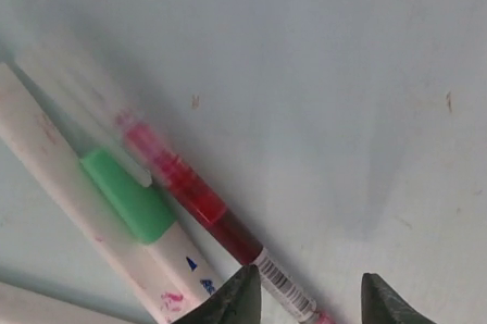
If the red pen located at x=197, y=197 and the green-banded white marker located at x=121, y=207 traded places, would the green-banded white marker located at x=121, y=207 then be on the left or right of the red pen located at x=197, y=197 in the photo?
Right
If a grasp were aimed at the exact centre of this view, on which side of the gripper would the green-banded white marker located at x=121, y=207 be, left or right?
Left
